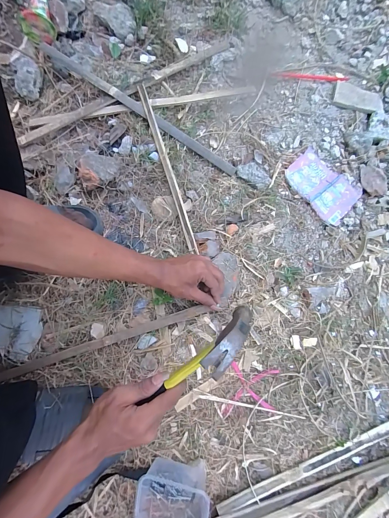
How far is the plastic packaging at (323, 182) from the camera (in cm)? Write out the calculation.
Endpoints: (291, 163), (350, 210)
Real size: about 16.0 cm
Apparent size = sqrt((350 - 291)^2 + (210 - 163)^2) = 75 px
Focal length: about 250 px
Depth = focal length * real size / apparent size = 250 * 16.0 / 75 = 53.3 cm
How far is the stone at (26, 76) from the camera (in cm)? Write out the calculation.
Endpoints: (26, 56), (29, 101)
Real size: about 10.4 cm
Apparent size = sqrt((29 - 26)^2 + (101 - 56)^2) = 45 px
Depth = focal length * real size / apparent size = 250 * 10.4 / 45 = 57.8 cm
